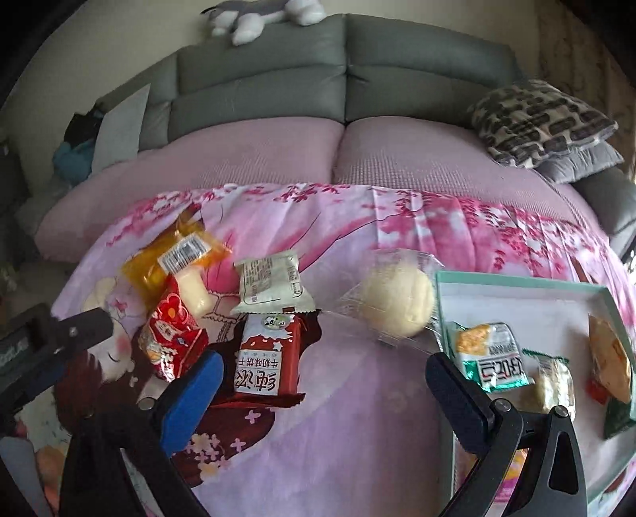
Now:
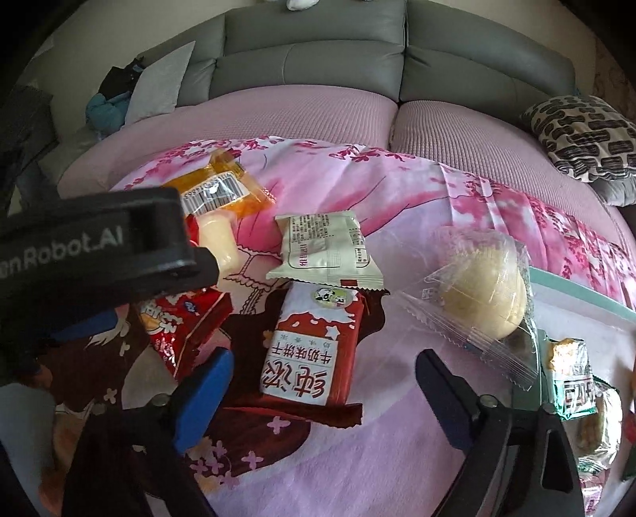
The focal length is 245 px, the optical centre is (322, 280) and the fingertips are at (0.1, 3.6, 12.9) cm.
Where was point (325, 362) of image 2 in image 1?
[274, 366]
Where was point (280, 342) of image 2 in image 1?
[243, 357]
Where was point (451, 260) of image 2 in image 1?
[361, 280]
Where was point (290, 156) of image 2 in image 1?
[242, 206]
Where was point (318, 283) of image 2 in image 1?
[266, 313]
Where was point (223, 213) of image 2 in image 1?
[194, 267]
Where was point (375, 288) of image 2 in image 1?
[309, 310]
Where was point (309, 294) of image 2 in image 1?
[260, 322]
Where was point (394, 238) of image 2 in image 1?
[327, 267]
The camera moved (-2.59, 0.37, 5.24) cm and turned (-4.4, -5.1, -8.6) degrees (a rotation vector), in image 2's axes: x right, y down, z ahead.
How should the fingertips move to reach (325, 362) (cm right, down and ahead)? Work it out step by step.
In image 1: (274, 366)
Lens distortion: too large to triangulate
Estimated depth ≈ 10.4 cm
Right of the camera = (x - centre x) * depth / focal length = (325 - 322) * 10.4 / 245 = 0.1 cm
Down from the camera = (y - centre y) * depth / focal length = (362 - 280) * 10.4 / 245 = 3.5 cm
From the fingertips = (right, down, depth) - fingertips = (0.1, 3.5, 10.4) - (0.1, 3.6, 12.9) = (0.0, -0.1, -2.5) cm
Between the fingers? yes
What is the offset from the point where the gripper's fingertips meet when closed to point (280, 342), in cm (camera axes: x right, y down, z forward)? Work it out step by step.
In image 1: (243, 357)
Lens distortion: too large to triangulate
Estimated depth ≈ 11.0 cm
Right of the camera = (x - centre x) * depth / focal length = (280 - 322) * 11.0 / 245 = -1.9 cm
Down from the camera = (y - centre y) * depth / focal length = (342 - 280) * 11.0 / 245 = 2.8 cm
From the fingertips = (right, down, depth) - fingertips = (-1.9, 2.8, 11.0) - (0.1, 3.6, 12.9) = (-2.0, -0.8, -1.9) cm
Between the fingers? maybe
